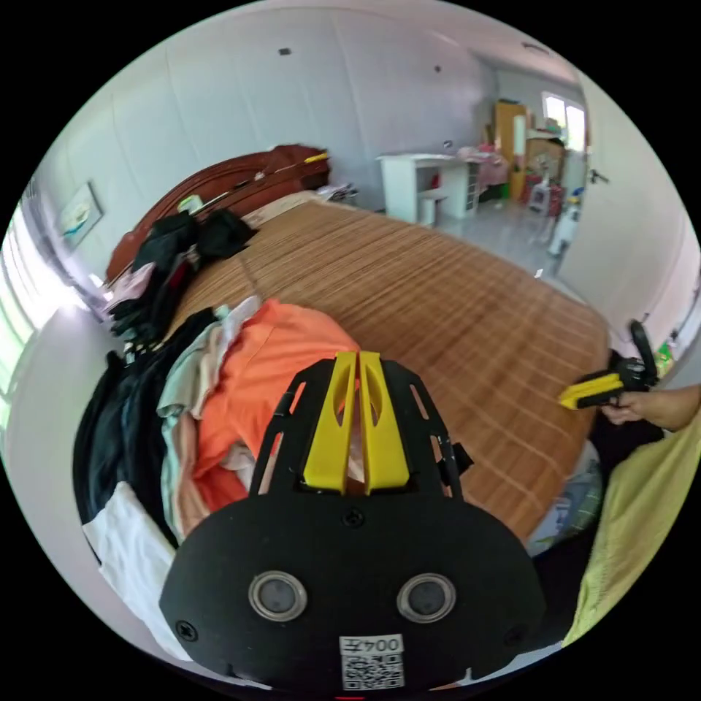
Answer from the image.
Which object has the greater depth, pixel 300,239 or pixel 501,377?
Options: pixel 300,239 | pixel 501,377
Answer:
pixel 300,239
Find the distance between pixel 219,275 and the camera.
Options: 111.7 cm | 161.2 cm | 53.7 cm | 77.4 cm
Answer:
111.7 cm
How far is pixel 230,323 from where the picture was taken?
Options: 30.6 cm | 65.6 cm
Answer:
65.6 cm
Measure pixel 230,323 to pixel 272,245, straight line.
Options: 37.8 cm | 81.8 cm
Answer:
81.8 cm
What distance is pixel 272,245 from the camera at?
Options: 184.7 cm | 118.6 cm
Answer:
118.6 cm
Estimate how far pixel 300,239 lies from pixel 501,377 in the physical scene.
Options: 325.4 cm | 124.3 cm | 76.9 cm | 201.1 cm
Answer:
124.3 cm
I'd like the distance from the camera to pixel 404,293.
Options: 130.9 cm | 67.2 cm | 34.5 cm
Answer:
67.2 cm
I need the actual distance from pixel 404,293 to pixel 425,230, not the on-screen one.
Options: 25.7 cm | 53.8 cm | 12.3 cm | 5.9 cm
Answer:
53.8 cm
